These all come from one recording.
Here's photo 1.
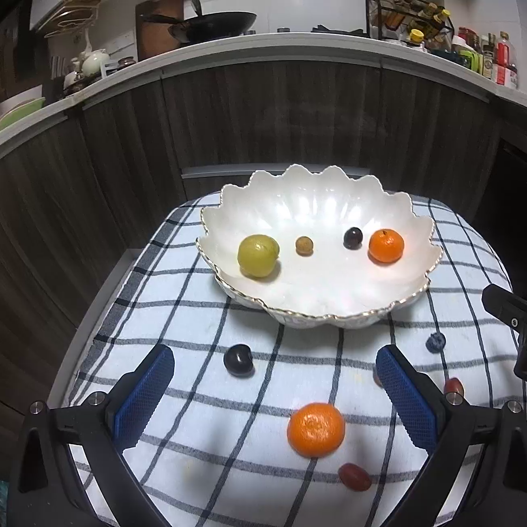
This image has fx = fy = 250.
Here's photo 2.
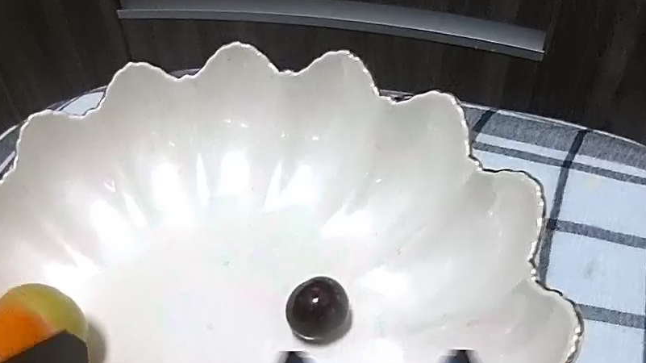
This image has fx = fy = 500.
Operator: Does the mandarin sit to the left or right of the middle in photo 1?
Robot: right
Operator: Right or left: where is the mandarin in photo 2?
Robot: left
